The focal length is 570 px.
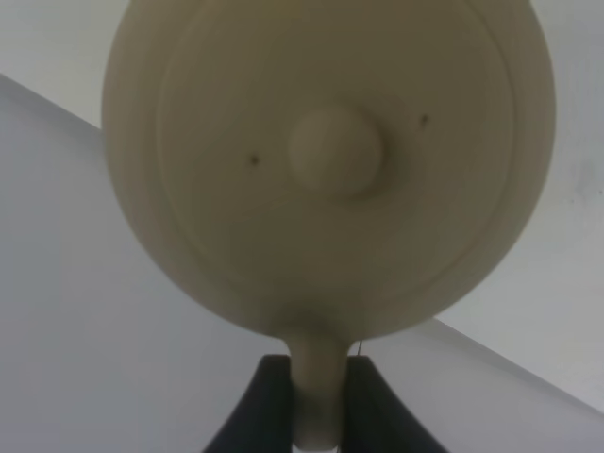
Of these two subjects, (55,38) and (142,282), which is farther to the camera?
(142,282)

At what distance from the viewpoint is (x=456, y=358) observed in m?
0.441

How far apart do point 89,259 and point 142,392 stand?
11.4 centimetres

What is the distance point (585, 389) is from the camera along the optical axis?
419mm

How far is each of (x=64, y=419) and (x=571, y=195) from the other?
36.9 cm

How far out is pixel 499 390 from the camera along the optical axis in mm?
442

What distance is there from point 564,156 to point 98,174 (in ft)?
0.801

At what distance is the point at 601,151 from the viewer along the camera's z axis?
0.874 ft

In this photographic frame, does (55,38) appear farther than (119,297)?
No

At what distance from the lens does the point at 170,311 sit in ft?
1.286

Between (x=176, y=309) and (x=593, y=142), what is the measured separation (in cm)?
27.0

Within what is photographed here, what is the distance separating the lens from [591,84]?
0.757ft

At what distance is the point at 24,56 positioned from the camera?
0.876 ft

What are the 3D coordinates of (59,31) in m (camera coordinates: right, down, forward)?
(-0.103, -0.082, 0.248)

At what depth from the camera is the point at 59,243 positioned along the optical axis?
0.352 meters

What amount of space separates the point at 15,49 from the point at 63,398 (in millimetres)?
256

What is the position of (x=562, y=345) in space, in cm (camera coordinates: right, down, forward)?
(18.7, 8.7, 41.4)

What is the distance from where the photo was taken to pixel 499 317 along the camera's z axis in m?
0.401

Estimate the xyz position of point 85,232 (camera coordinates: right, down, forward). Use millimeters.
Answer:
(-131, 5, 352)

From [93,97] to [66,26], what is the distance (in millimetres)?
43
